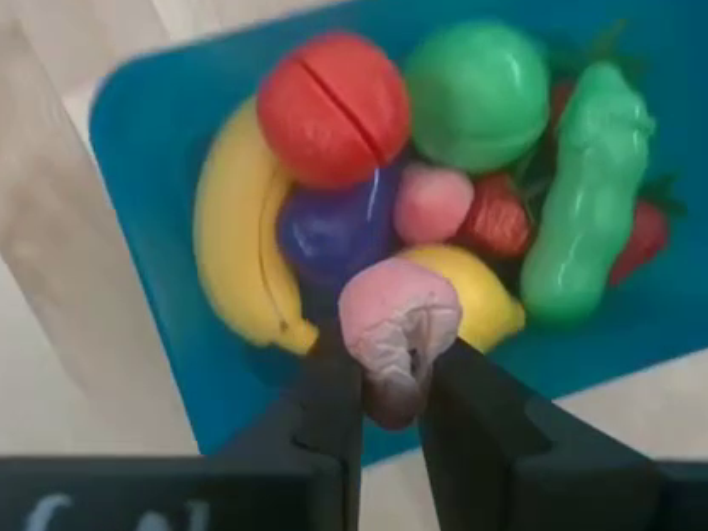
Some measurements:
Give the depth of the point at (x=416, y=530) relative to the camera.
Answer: 22.1 centimeters
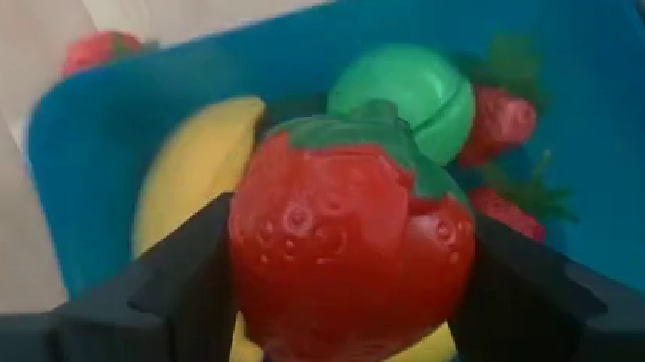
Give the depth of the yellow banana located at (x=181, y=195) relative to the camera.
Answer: 14.5 centimeters
